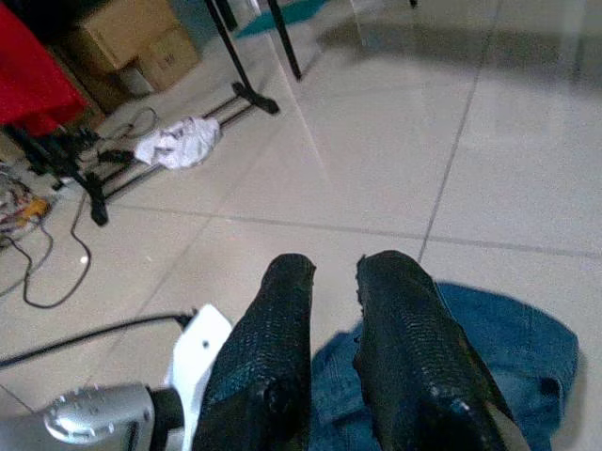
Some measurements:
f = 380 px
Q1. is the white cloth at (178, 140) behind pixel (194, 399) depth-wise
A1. yes

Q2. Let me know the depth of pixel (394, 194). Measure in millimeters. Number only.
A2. 848

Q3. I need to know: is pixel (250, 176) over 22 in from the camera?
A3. yes

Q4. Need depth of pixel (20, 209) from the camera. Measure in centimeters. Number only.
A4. 132.7

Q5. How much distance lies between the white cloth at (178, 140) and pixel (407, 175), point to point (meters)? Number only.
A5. 0.847

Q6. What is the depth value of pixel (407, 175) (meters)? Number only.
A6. 0.874

